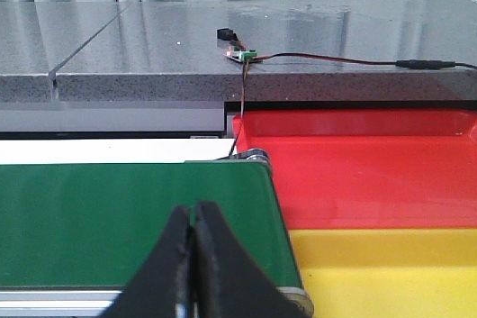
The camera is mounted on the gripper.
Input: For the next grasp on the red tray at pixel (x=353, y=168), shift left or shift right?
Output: right
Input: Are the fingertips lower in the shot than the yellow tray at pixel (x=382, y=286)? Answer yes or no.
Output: no
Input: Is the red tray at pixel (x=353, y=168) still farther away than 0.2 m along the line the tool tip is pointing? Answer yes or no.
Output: yes
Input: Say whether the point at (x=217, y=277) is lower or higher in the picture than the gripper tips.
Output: lower
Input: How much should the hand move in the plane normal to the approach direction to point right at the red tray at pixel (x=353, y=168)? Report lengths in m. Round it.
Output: right 0.18 m, down 0.17 m
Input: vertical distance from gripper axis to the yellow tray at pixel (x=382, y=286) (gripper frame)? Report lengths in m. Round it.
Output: down 0.18 m
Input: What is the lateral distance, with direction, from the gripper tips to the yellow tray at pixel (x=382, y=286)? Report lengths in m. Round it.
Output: right 0.15 m
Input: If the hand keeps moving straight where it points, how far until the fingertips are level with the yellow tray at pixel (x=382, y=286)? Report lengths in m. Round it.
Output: 0.18 m
